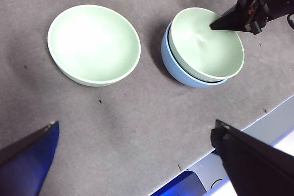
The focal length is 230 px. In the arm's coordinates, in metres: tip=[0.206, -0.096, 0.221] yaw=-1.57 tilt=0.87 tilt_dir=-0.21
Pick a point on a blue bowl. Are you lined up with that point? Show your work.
Blue bowl: at (177, 67)
Going straight down, the gripper lands at: (99, 172)
Gap right in the picture ≈ 0.107 m
Gap up in the picture ≈ 0.153 m
Picture right, in the arm's axes = (cos(yaw), sin(yaw)) = (cos(-1.57), sin(-1.57)) = (0.001, -1.000)
Picture up, in the arm's axes = (-sin(yaw), cos(yaw)) = (1.000, 0.001)
Move = gap right * picture right + gap up * picture up = 0.107 * (0.001, -1.000) + 0.153 * (1.000, 0.001) = (0.153, -0.107) m
Target = tip + move = (0.206, -0.096) + (0.153, -0.107) = (0.359, -0.203) m
Distance to move = sqrt(0.153^2 + (-0.107)^2) = 0.187 m
Lined up (within 0.02 m)? 0.187 >= 0.02, so no
